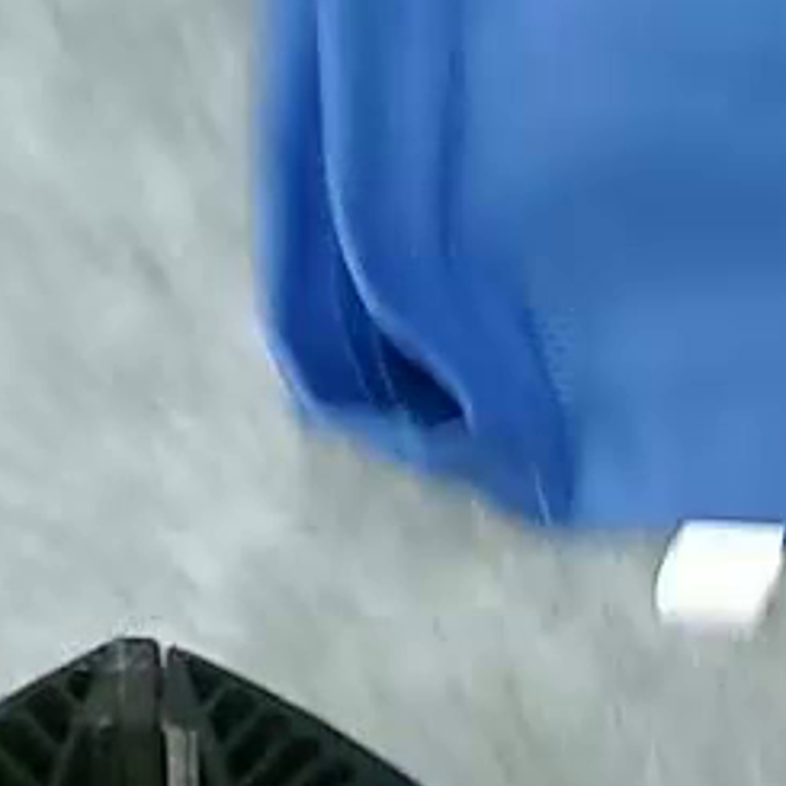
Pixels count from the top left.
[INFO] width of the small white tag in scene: 2 cm
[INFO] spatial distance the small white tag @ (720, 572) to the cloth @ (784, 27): 8 cm
